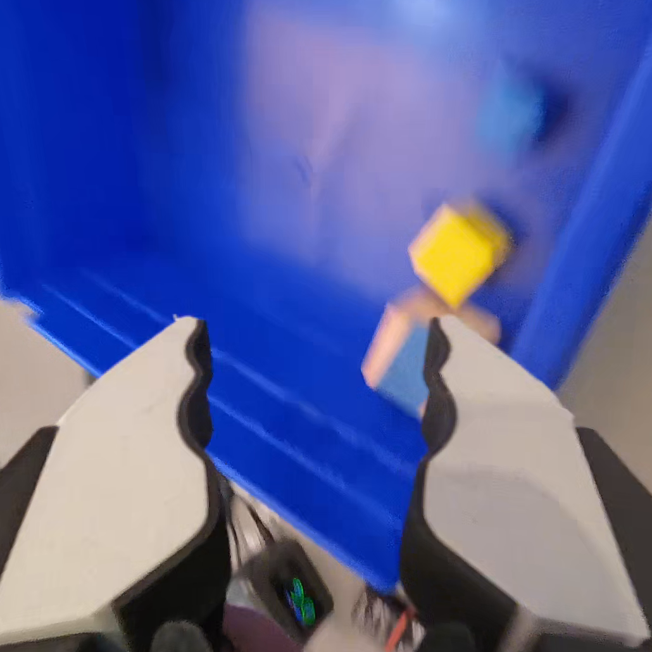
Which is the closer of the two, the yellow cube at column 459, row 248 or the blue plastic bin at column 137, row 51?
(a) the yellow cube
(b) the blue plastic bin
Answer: (a) the yellow cube
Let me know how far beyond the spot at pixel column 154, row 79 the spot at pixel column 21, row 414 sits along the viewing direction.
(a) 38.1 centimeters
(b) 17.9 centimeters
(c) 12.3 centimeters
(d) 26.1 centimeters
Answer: (a) 38.1 centimeters
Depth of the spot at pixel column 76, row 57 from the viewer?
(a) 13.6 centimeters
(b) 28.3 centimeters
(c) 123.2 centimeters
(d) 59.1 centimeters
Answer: (b) 28.3 centimeters
